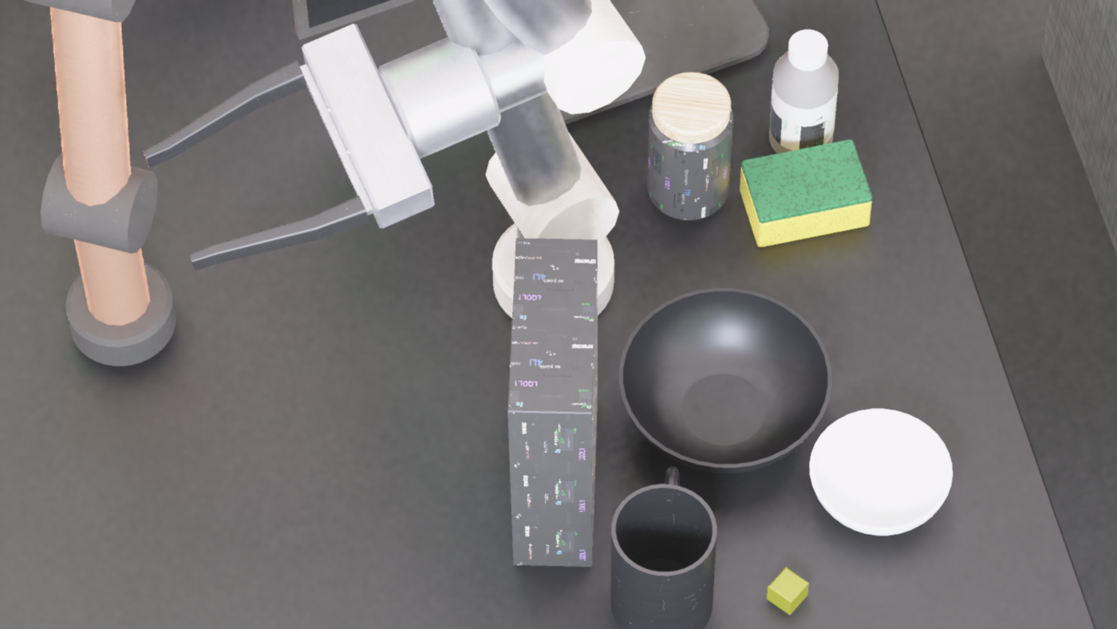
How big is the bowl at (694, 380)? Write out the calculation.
Actual size ~ 16.0 cm
Endpoints: (619, 380), (830, 380)
Apparent size = 830 - 619 = 211 px
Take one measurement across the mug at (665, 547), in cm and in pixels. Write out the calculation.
Actual size ~ 7.4 cm
Endpoints: (611, 547), (715, 547)
Apparent size = 715 - 611 = 104 px
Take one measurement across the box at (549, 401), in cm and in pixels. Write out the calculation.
Actual size ~ 6.2 cm
Endpoints: (508, 401), (597, 403)
Apparent size = sqrt((597 - 508)**2 + (403 - 401)**2) = 89 px
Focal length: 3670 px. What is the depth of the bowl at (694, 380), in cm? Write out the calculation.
Distance = focal length * actual size / apparent size = 3670 * 16.0 / 211 = 278.3 cm
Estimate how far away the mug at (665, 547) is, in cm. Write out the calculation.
Distance = focal length * actual size / apparent size = 3670 * 7.4 / 104 = 261.1 cm
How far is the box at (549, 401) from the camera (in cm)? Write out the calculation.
Distance = focal length * actual size / apparent size = 3670 * 6.2 / 89 = 255.7 cm
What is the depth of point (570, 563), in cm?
272.9
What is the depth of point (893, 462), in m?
2.78
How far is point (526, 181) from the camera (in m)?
2.70
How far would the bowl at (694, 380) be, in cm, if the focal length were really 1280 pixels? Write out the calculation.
Distance = focal length * actual size / apparent size = 1280 * 16.0 / 211 = 97.1 cm
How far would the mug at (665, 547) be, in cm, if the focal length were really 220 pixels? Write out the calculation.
Distance = focal length * actual size / apparent size = 220 * 7.4 / 104 = 15.7 cm
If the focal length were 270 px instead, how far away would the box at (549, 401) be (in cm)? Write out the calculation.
Distance = focal length * actual size / apparent size = 270 * 6.2 / 89 = 18.8 cm
